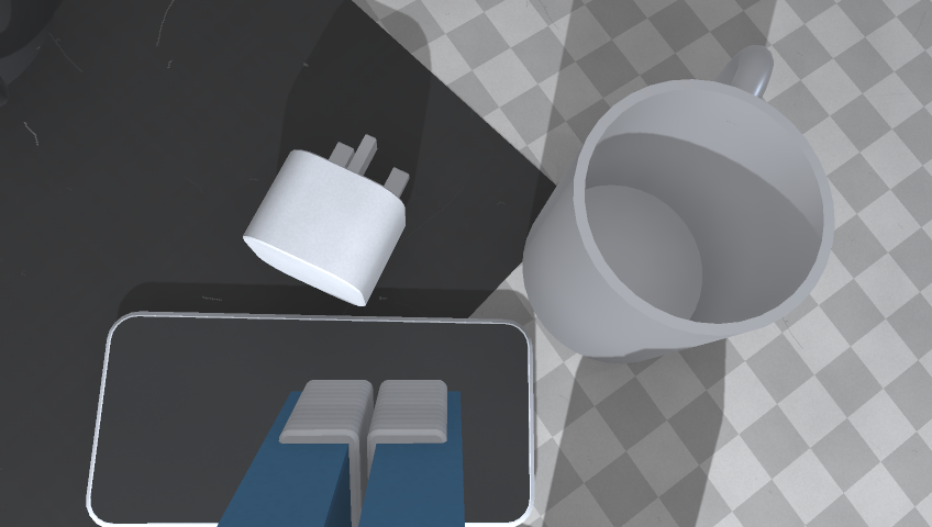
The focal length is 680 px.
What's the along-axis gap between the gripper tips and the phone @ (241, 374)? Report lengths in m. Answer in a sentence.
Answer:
The gripper's remaining advance to be level with the phone @ (241, 374) is 0.130 metres.
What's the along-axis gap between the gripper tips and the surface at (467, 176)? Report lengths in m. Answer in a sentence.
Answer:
The gripper's remaining advance to be level with the surface at (467, 176) is 0.176 metres.
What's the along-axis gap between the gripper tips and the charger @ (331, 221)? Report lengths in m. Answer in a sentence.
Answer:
The gripper's remaining advance to be level with the charger @ (331, 221) is 0.120 metres.
